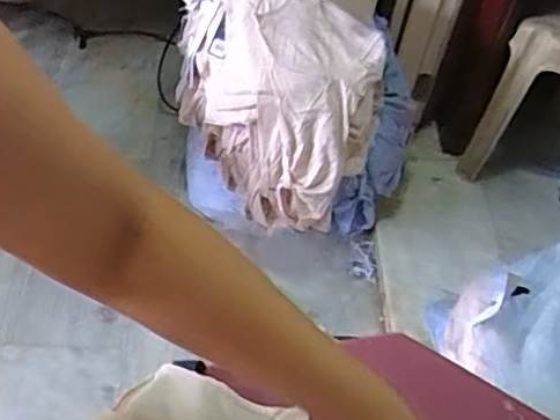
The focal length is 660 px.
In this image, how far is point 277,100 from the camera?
1353 mm

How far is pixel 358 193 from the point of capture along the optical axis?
5.072ft

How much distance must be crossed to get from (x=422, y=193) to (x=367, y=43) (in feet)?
1.782

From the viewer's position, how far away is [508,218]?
175.3 centimetres

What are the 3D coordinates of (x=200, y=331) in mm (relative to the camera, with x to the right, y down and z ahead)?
(-50, 73, 396)

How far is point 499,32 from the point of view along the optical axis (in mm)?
1690

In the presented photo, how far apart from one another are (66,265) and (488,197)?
1.568 meters

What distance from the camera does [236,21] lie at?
4.523 feet

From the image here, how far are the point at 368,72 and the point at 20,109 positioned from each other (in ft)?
3.823

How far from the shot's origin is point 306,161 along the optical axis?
1.395 metres

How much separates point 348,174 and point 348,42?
0.277m

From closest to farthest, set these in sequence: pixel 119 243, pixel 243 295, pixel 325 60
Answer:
pixel 119 243, pixel 243 295, pixel 325 60

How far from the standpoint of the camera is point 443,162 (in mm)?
1852

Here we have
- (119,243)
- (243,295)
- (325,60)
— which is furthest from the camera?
(325,60)

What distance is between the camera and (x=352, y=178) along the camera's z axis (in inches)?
59.73

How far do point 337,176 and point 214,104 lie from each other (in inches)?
11.86

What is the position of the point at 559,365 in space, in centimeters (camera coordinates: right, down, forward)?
(45.8, 26.0, 116.8)

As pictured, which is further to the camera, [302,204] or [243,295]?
[302,204]

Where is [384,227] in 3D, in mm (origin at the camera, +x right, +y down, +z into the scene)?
(254, 44, 1716)

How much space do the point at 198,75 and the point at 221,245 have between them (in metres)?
1.114

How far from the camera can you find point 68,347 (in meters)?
1.441

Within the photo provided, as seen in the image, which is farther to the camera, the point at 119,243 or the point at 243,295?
the point at 243,295

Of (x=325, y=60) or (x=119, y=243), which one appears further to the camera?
(x=325, y=60)
